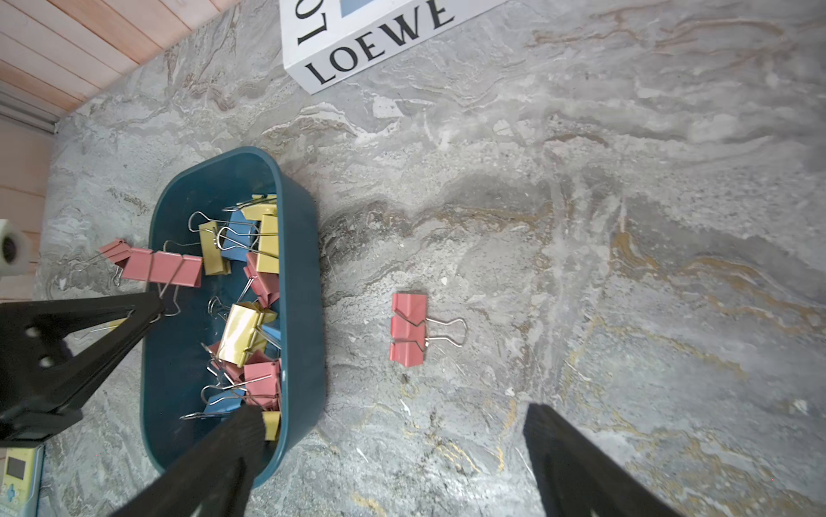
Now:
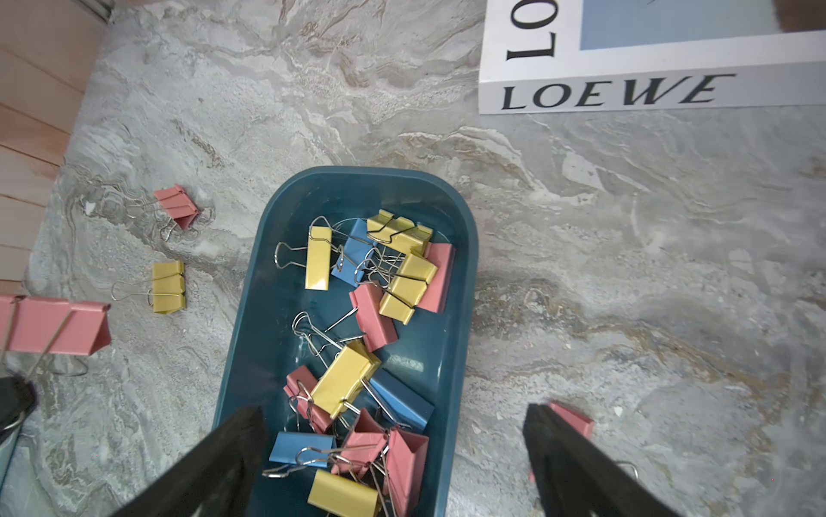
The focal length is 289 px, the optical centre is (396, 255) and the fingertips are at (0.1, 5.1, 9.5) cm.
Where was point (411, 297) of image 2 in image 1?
[274, 249]
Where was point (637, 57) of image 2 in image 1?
[378, 7]
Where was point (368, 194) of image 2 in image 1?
[232, 184]
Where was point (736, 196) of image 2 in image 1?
[490, 81]
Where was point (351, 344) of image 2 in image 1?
[243, 304]
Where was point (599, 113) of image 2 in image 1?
[389, 59]
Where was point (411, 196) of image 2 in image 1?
[265, 174]
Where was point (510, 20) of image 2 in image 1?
[296, 15]
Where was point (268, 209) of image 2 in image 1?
[154, 219]
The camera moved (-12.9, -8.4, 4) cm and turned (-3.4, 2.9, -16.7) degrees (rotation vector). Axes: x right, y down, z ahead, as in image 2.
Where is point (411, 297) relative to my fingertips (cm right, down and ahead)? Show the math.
In image 1: (274, 249)
Lens distortion: small
Without the rotation = (274, 249) rotated by (3.4, -2.9, 16.7) degrees = (265, 194)
Parallax in x = 265 − 411 = -146 px
Pixels from centre = 265 − 396 = -131 px
Depth = (focal length × move right − pixels from centre × move ahead) / parallax = (289 × (-12.9) − (-131) × 4) / (-146) = (-3728.1 − (-524)) / (-146) = -3204.1 / (-146) = 21.9 cm
Right of the camera ≈ 1.2 cm
Down from the camera ≈ 3.0 cm
From the fingertips = (right, down, depth) − fingertips = (1.2, 3.0, 21.9) − (0.1, 5.1, 9.5) = (1.1, -2.1, 12.4) cm
Is that point where the fingertips would close? no
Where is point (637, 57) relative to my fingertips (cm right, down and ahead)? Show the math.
In image 1: (378, 7)
Lens distortion: small
Without the rotation = (378, 7) rotated by (3.4, -2.9, 16.7) degrees = (441, -20)
Parallax in x = 441 − 637 = -196 px
Pixels from centre = 441 − 396 = 45 px
Depth = (focal length × move right − pixels from centre × move ahead) / parallax = (289 × (-12.9) − 45 × 4) / (-196) = (-3728.1 − 180) / (-196) = -3908.1 / (-196) = 19.9 cm
Right of the camera ≈ 16.7 cm
Down from the camera ≈ -12.7 cm
From the fingertips = (right, down, depth) − fingertips = (16.7, -12.7, 19.9) − (0.1, 5.1, 9.5) = (16.6, -17.8, 10.4) cm
Is that point where the fingertips would close? no
